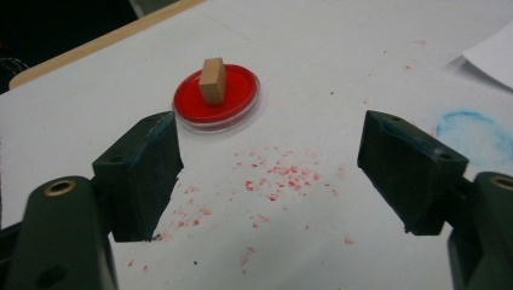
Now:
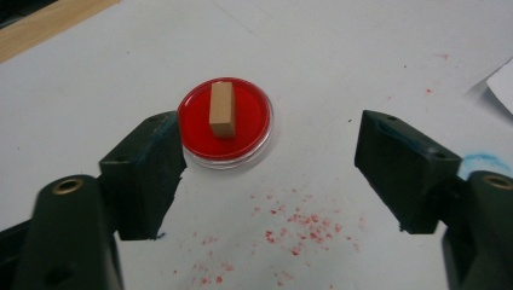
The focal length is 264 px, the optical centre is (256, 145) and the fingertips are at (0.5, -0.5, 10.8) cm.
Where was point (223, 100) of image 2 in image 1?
[213, 68]
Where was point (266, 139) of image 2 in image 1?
[252, 106]
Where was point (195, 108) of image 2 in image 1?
[191, 84]
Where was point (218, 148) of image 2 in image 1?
[207, 112]
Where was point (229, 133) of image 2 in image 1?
[218, 100]
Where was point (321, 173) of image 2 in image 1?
[302, 133]
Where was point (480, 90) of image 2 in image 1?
[459, 63]
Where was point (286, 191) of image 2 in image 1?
[268, 149]
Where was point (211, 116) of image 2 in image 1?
[201, 80]
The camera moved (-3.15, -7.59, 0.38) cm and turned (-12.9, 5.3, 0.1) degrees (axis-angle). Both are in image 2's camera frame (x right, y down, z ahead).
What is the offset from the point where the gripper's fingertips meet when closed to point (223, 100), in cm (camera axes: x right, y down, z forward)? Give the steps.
Match in image 1: (213, 68)
Lens distortion: small
Without the rotation = (213, 68) rotated by (12.9, -5.3, -0.1) degrees = (181, -5)
Disparity in y = -5 − 100 = -105 px
Pixels from centre = -5 − 145 = -150 px
Depth = (focal length × move down − pixels from centre × move ahead) ÷ disparity = (264 × (-7.59) − (-150) × 0.38) ÷ (-105) = (-2003.76 − (-57)) ÷ (-105) = -1946.76 ÷ (-105) = 18.5 cm
Right of the camera = (x − centre x) × depth ÷ focal length = (223 − 256) × 18.5 ÷ 264 = -2.3 cm
Down from the camera = (y − centre y) × depth ÷ focal length = (100 − 145) × 18.5 ÷ 264 = -3.2 cm
Offset = (right, down, depth) − fingertips = (-2.3, -3.2, 18.5) − (0.5, -0.5, 10.8) = (-2.8, -2.7, 7.7) cm
Between the fingers? no
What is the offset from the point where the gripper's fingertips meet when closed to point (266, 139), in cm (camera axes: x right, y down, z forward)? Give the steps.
Match in image 1: (252, 106)
Lens distortion: small
Without the rotation = (252, 106) rotated by (12.9, -5.3, -0.1) degrees = (226, 42)
Disparity in y = 42 − 139 = -97 px
Pixels from centre = 42 − 145 = -103 px
Depth = (focal length × move down − pixels from centre × move ahead) ÷ disparity = (264 × (-7.59) − (-103) × 0.38) ÷ (-97) = (-2003.76 − (-39.14)) ÷ (-97) = -1964.62 ÷ (-97) = 20.3 cm
Right of the camera = (x − centre x) × depth ÷ focal length = (266 − 256) × 20.3 ÷ 264 = 0.8 cm
Down from the camera = (y − centre y) × depth ÷ focal length = (139 − 145) × 20.3 ÷ 264 = -0.5 cm
Offset = (right, down, depth) − fingertips = (0.8, -0.5, 20.3) − (0.5, -0.5, 10.8) = (0.3, 0.0, 9.5) cm
Between the fingers? no
